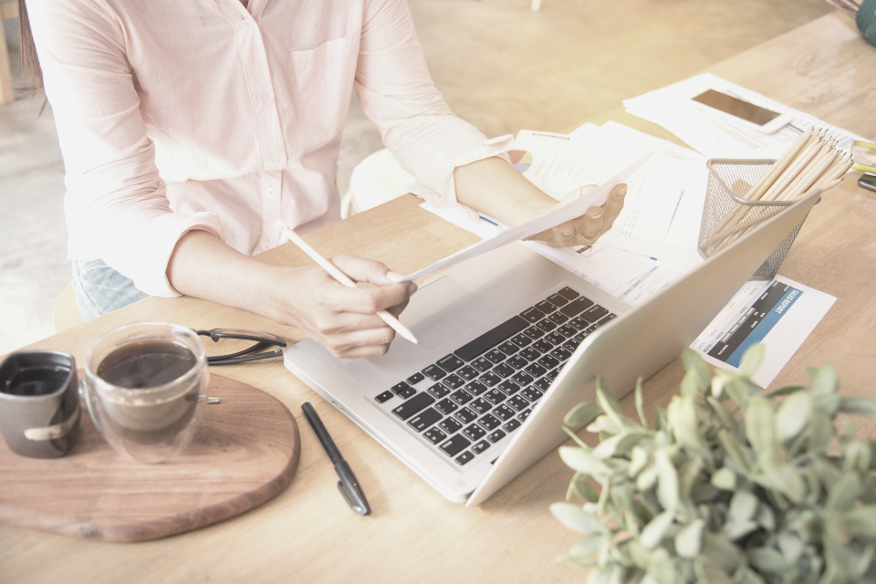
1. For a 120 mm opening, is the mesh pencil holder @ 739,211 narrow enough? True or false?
true
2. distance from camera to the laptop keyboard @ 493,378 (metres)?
0.758 m
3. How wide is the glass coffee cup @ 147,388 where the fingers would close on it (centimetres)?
8.2 cm
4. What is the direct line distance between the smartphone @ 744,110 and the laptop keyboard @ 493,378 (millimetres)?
691 mm
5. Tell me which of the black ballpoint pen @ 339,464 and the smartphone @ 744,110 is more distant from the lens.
the smartphone
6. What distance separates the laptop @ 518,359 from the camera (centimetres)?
77.9 cm
